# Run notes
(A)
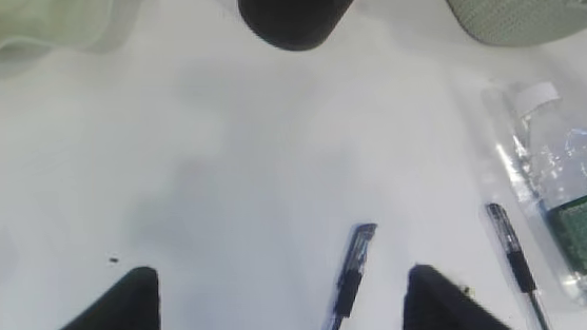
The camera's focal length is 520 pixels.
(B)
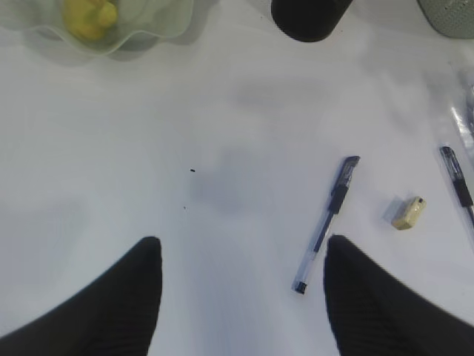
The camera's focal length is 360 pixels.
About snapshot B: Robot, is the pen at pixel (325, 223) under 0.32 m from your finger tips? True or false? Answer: True.
